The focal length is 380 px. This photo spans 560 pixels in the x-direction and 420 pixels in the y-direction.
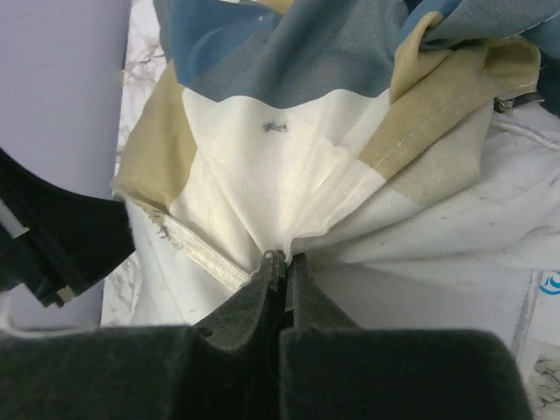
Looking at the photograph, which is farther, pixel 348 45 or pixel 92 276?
pixel 92 276

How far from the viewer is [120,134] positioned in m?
0.625

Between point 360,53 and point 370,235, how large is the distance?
7.4 cm

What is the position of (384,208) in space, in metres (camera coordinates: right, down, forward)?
(0.038, 0.000, 0.136)

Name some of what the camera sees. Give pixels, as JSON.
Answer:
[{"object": "pillow", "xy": [453, 290]}]

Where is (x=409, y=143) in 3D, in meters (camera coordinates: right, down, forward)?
(0.045, -0.023, 0.131)

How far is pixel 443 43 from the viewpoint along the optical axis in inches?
5.19

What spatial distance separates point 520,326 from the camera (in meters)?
0.218

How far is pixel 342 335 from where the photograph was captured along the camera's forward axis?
0.108 ft

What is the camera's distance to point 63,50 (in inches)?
23.54

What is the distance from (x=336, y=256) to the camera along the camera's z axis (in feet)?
0.513

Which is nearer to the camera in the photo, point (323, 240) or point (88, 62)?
point (323, 240)

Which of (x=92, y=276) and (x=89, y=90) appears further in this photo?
(x=89, y=90)

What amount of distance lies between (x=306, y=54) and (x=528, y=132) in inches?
4.30

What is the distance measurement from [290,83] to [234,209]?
56 millimetres

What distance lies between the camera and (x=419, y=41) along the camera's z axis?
0.126 m

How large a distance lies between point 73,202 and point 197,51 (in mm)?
136

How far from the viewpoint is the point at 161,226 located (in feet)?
0.572
